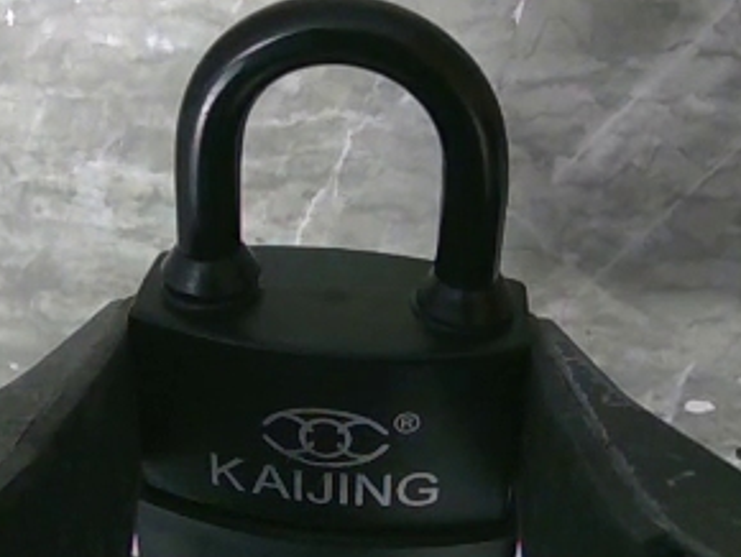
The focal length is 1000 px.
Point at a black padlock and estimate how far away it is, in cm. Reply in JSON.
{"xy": [333, 392], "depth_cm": 12.7}
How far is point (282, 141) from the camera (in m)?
0.27
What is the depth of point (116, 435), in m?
0.12
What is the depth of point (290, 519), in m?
0.14
